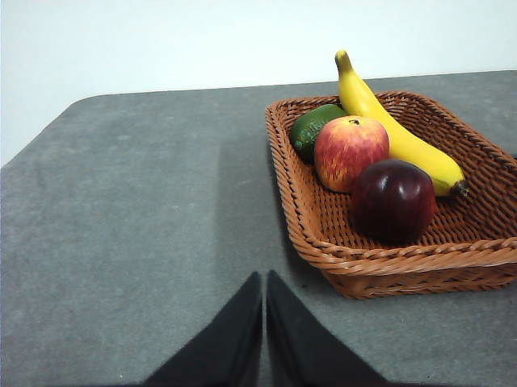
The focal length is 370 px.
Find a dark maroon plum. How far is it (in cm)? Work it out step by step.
Position in the image: (393, 199)
Edge pixels: (379, 241), (407, 163)
Apparent size = sqrt((407 - 379)^2 + (241 - 163)^2) = 83 px
Physical size: about 6.5 cm
Depth = focal length * physical size / apparent size = 370 * 6.5 / 83 = 29.0 cm
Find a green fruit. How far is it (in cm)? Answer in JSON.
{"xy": [314, 129], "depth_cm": 38.5}
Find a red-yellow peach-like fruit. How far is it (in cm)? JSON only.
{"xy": [350, 150], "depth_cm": 32.3}
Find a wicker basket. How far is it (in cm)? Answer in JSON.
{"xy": [379, 253], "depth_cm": 21.1}
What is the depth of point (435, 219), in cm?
32.1
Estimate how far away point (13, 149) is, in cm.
72.7
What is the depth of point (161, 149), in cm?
48.3
